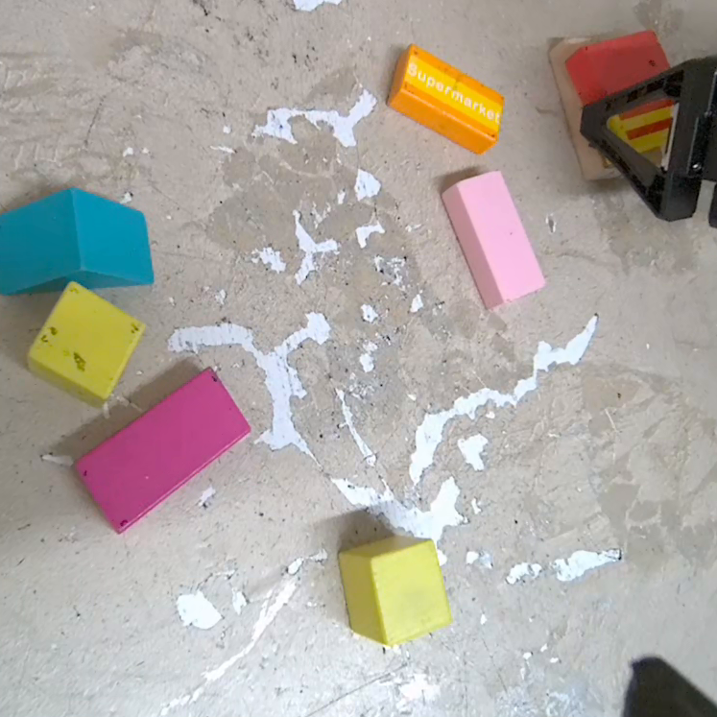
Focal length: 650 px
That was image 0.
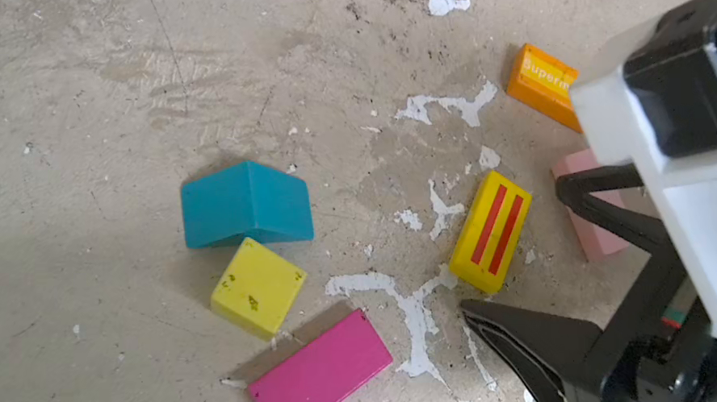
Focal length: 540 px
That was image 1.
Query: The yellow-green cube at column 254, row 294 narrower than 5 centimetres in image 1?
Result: Yep
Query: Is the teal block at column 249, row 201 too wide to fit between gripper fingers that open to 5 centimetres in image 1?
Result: Nope
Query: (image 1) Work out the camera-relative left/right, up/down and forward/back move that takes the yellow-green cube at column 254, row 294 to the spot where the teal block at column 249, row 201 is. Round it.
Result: Left 1 centimetre, up 4 centimetres and forward 1 centimetre
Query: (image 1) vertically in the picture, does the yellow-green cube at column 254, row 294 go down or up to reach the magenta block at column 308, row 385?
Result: Down
